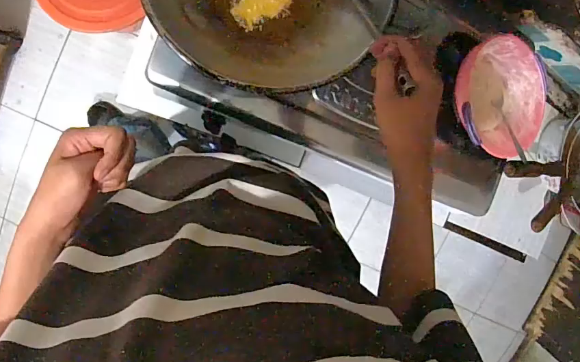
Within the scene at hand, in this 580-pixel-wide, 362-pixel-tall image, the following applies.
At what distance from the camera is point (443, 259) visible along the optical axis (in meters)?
1.589

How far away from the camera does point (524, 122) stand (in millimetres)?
715

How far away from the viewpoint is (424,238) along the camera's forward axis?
0.422 metres

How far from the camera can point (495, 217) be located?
1014 millimetres

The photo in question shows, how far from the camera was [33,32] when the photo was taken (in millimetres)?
1168
